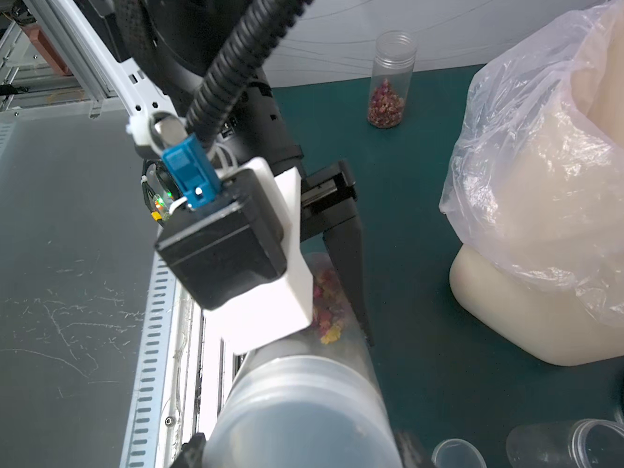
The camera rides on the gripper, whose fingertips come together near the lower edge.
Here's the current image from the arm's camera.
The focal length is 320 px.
Is the lid near (458, 459) at a distance of less than 0.84 m from the tips of the gripper fingers?
Yes.
